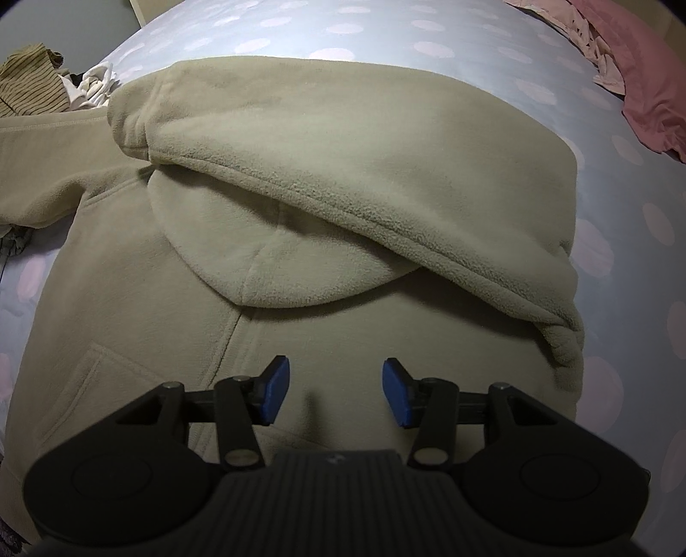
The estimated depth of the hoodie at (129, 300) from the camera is 9.0 inches.
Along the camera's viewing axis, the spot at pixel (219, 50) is 18.1 inches out.
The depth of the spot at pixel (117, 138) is 8.9 inches.
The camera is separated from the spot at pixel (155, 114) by 8.6 inches.
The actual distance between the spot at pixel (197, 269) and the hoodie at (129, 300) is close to 3.0 inches.
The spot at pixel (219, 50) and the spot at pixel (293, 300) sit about 22.3 inches from each other.
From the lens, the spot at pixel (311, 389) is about 7.9 inches away.
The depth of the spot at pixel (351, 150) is 8.0 inches.
